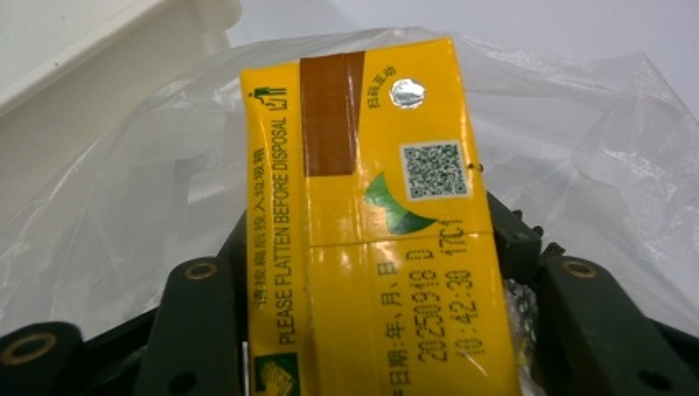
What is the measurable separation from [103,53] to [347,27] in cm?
12.5

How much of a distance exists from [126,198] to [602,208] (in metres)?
0.180

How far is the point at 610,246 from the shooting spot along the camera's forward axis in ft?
0.478

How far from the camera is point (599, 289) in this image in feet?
0.217

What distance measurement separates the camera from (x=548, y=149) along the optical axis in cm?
15.8

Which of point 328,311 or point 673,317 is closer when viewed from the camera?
point 328,311

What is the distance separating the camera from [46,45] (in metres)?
0.205

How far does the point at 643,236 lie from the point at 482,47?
0.383ft

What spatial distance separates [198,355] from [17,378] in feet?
0.087

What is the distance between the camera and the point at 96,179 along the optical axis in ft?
0.409

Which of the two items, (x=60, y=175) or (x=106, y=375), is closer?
(x=106, y=375)

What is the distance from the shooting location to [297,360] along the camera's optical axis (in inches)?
2.37

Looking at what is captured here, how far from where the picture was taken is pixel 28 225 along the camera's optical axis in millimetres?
112

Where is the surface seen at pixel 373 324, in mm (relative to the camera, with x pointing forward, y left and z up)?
(58, -4, -21)

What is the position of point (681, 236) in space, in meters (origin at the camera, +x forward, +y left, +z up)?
(0.117, -0.110, -0.013)

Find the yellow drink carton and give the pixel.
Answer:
[379,223]

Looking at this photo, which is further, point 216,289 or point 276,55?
point 276,55

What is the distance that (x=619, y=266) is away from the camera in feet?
0.475
